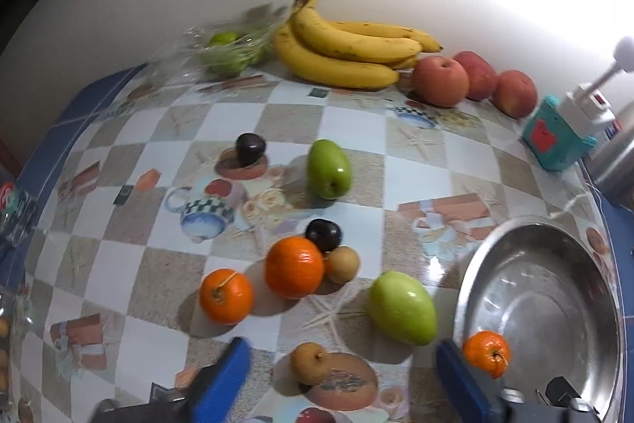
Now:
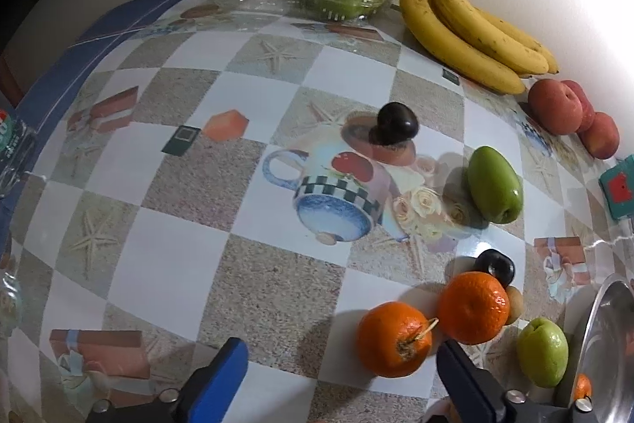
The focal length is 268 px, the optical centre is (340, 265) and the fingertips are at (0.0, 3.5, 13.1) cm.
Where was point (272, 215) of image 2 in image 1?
[168, 231]
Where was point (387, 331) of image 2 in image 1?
[208, 284]
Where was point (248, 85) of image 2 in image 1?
[161, 149]
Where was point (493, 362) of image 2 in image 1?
[348, 322]
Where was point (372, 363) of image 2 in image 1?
[210, 313]
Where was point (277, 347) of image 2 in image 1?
[167, 312]
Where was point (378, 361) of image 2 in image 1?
[210, 310]
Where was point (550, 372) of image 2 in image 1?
[400, 323]
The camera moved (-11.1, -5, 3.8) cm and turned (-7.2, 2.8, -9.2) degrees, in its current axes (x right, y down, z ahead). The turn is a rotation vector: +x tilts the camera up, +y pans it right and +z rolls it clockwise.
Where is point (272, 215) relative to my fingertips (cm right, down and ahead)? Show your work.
Same point in image 1: (168, 231)
Lens distortion: too large to triangulate
Depth by eye ≈ 14.3 cm
Right of the camera ≈ -3.7 cm
Down from the camera ≈ -2.8 cm
From the fingertips = (right, down, depth) − fingertips = (-3.7, -2.8, 14.3) − (0.0, 3.5, 13.1) = (-3.7, -6.3, 1.2) cm
Would closing now pinch that exact spot? no
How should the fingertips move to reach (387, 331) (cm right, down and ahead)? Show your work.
Same point in image 1: (208, 284)
Lens distortion: too large to triangulate
Depth by eye ≈ 11.2 cm
Right of the camera = (x − centre x) × depth / focal length = (387 − 340) × 11.2 / 268 = 2.0 cm
Down from the camera = (y − centre y) × depth / focal length = (331 − 265) × 11.2 / 268 = 2.8 cm
From the fingertips = (right, down, depth) − fingertips = (2.0, 2.8, 11.2) − (0.0, 3.5, 13.1) = (2.0, -0.7, -1.9) cm
Would closing now pinch that exact spot? maybe
